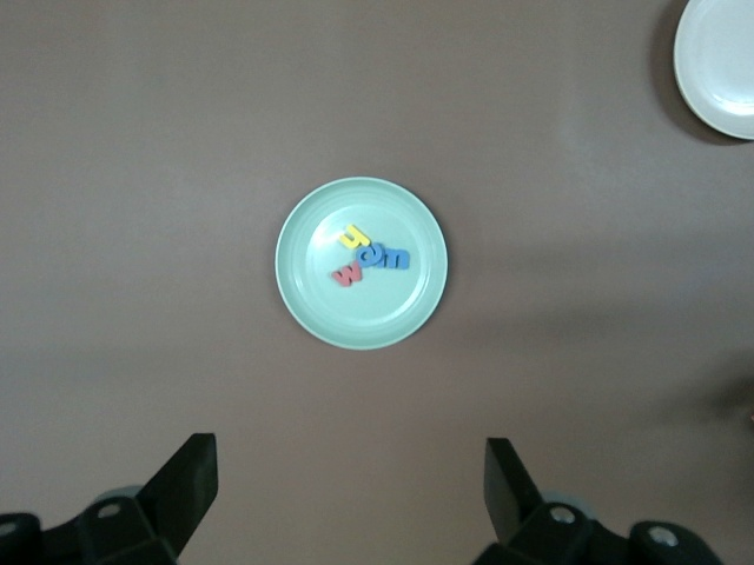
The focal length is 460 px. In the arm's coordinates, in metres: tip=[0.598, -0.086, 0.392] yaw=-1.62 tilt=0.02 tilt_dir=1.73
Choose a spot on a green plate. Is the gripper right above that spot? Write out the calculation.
Green plate: at (381, 308)
Spot straight below the gripper: (380, 308)
Gap right in the picture ≈ 0.001 m
Gap up in the picture ≈ -0.001 m
Picture right, in the arm's axes = (cos(yaw), sin(yaw)) = (cos(-1.62), sin(-1.62)) = (-0.049, -0.999)
Picture up, in the arm's axes = (-sin(yaw), cos(yaw)) = (0.999, -0.049)
Move = gap right × picture right + gap up × picture up = 0.001 × (-0.049, -0.999) + (-0.001) × (0.999, -0.049) = (-0.001, -0.001) m
New position = tip + move = (0.598, -0.086) + (-0.001, -0.001) = (0.597, -0.087) m
Distance to move = √((-0.001)² + (-0.001)²) = 0.001 m
Lined up (within 0.02 m)? 0.001 < 0.02, so yes
